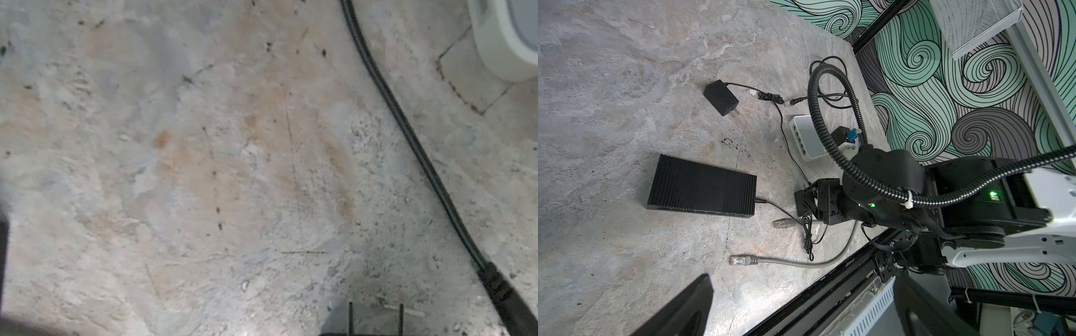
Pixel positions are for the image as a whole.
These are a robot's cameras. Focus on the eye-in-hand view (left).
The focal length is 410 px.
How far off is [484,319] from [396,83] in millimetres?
67

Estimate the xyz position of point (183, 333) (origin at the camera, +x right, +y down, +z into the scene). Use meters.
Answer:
(-0.024, 0.047, 0.129)

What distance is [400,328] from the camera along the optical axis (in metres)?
0.109

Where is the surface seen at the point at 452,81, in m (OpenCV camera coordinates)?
(0.049, -0.022, 0.103)

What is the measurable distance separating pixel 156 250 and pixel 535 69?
111 millimetres

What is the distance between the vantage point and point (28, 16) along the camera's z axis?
13.6cm

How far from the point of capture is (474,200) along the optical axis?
4.04 inches

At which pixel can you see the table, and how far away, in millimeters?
(147, 94), 127 millimeters

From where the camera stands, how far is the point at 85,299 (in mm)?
136

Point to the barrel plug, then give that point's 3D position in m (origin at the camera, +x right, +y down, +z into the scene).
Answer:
(522, 328), at (0.069, 0.042, 0.098)

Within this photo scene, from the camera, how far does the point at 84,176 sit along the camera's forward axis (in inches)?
5.28

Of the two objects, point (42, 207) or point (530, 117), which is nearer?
point (530, 117)

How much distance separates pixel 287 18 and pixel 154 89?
41 mm

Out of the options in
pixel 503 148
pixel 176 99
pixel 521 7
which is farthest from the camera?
pixel 176 99

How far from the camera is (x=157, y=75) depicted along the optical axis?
12.6cm

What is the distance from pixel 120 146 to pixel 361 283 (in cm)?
7.8

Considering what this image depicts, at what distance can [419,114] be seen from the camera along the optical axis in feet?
0.348

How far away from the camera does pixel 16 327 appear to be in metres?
0.143

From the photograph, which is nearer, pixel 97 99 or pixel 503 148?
pixel 503 148
